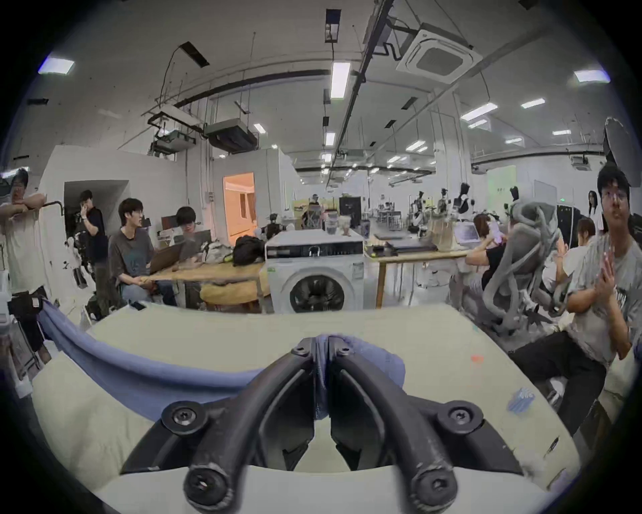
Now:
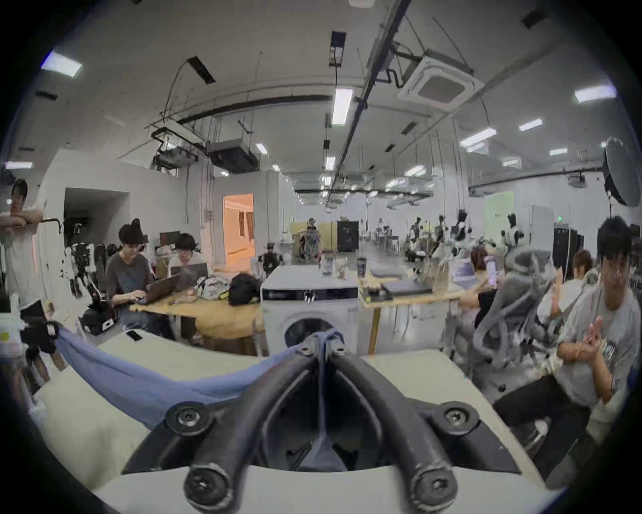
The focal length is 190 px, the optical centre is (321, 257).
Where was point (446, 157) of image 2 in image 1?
[448, 132]
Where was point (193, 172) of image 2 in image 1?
[191, 156]
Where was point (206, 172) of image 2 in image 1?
[205, 154]
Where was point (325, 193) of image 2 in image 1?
[326, 171]
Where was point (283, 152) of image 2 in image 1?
[282, 131]
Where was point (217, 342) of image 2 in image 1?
[221, 308]
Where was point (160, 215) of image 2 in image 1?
[160, 199]
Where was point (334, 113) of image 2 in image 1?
[332, 87]
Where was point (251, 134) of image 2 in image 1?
[248, 114]
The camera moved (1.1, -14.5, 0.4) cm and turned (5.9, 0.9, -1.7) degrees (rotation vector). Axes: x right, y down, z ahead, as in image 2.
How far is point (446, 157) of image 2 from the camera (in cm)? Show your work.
In image 1: (448, 132)
Lens distortion: too large to triangulate
Estimated depth ≈ 470.6 cm
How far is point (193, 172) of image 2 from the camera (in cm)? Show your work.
In image 1: (191, 156)
Lens distortion: too large to triangulate
Estimated depth ≈ 473.2 cm
